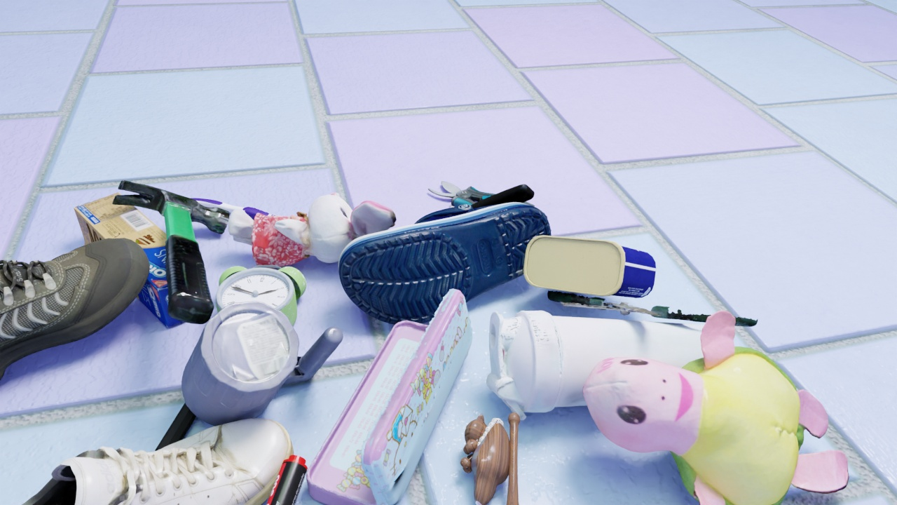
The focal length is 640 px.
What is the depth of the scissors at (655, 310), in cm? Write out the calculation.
Edge pixels: (548, 297), (753, 325)
Actual size parallel to the image plane ≈ 21.4 cm
Apparent size = √((753 - 548)² + (325 - 297)²) = 207 px
Distance = focal length · actual size / apparent size = 640 · 21.4 / 207 = 66.2 cm
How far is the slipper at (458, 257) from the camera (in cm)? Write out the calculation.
Edge pixels: (340, 281), (550, 234)
Actual size parallel to the image plane ≈ 24.4 cm
Apparent size = √((550 - 340)² + (281 - 234)²) = 215 px
Distance = focal length · actual size / apparent size = 640 · 24.4 / 215 = 72.6 cm
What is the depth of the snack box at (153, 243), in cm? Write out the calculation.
Edge pixels: (74, 209), (181, 322)
Actual size parallel to the image plane ≈ 17.6 cm
Apparent size = √((181 - 74)² + (322 - 209)²) = 156 px
Distance = focal length · actual size / apparent size = 640 · 17.6 / 156 = 72.2 cm
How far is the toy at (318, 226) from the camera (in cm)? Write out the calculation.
Edge pixels: (229, 233), (395, 218)
Actual size parallel to the image plane ≈ 19.6 cm
Apparent size = √((395 - 229)² + (233 - 218)²) = 167 px
Distance = focal length · actual size / apparent size = 640 · 19.6 / 167 = 75.1 cm
